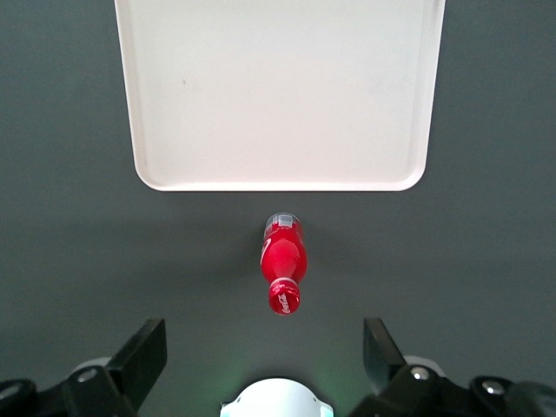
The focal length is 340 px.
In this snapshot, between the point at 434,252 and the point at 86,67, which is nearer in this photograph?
the point at 86,67

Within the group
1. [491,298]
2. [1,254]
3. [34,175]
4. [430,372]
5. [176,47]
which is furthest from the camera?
[491,298]

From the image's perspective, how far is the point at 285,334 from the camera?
521 millimetres

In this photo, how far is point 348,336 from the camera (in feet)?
1.723

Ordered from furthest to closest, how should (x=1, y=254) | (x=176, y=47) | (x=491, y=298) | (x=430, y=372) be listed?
(x=491, y=298)
(x=1, y=254)
(x=176, y=47)
(x=430, y=372)

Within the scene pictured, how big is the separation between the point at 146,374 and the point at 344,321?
43.4 centimetres

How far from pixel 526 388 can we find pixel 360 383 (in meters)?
0.511

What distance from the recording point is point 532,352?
54.3 cm

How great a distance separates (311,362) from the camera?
538 mm

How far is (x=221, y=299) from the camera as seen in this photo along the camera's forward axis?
50.1 cm

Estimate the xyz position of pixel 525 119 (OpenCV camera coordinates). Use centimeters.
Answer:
(32.0, -11.8, 43.6)

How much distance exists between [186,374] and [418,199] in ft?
1.481

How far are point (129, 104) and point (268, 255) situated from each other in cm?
26.0

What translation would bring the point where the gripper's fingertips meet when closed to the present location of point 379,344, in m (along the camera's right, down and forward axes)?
(0.042, -0.007, -0.043)

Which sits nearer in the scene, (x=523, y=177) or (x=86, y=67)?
(x=86, y=67)

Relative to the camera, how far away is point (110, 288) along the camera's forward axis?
491mm

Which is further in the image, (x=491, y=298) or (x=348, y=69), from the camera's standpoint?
(x=491, y=298)

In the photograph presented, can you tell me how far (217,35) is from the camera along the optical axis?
39.8 cm

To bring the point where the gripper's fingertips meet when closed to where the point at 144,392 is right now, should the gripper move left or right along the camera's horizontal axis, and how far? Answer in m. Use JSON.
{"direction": "left", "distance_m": 0.040}

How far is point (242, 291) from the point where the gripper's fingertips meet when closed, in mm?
353

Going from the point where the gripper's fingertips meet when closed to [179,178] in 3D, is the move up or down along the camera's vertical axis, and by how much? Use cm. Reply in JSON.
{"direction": "up", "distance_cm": 9.4}

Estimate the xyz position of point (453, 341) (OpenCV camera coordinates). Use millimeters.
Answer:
(275, 214, 533)

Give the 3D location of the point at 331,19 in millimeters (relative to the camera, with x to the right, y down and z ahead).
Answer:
(59, -226, 397)

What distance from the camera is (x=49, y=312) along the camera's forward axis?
1.641 ft

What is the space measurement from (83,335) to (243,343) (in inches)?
9.74

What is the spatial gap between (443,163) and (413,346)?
294 mm

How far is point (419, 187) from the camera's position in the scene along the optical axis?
0.459 meters
